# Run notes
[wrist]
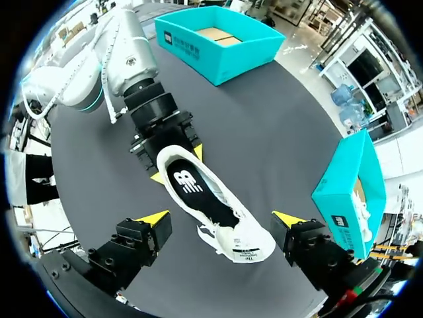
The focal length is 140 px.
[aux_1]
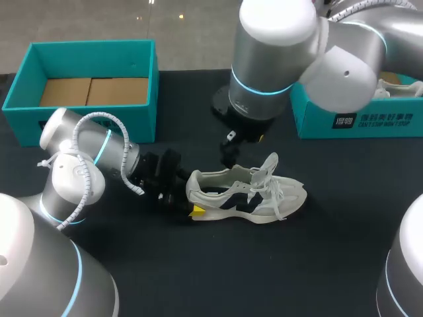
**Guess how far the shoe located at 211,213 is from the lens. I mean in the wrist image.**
The shoe located at 211,213 lies at roughly 25.9 centimetres from the camera.

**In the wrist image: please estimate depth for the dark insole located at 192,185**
The camera is separated from the dark insole located at 192,185 by 26.0 centimetres.

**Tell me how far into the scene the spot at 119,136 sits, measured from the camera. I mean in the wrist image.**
The estimated depth of the spot at 119,136 from the camera is 28.9 centimetres.

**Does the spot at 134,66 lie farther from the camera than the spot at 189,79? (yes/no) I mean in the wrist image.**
No.

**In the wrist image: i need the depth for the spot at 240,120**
The spot at 240,120 has a depth from the camera of 34.2 centimetres.

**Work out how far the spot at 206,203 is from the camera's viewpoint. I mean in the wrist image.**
The camera sees the spot at 206,203 at a depth of 26.0 centimetres.

